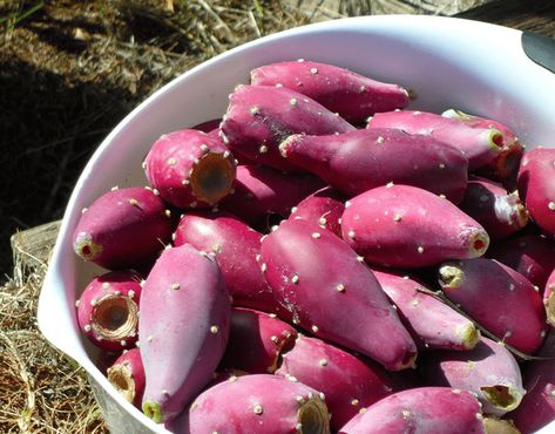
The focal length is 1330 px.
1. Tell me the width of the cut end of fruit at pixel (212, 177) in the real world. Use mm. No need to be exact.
18 millimetres.
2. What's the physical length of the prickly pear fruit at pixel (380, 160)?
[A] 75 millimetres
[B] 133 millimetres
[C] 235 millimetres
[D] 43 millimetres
A
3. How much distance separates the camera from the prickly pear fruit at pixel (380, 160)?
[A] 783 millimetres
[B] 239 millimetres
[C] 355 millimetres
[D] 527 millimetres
D
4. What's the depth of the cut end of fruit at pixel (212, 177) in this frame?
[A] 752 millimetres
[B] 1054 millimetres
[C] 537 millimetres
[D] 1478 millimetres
C
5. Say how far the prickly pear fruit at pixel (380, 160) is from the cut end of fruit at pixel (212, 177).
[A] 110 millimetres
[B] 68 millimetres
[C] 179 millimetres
B
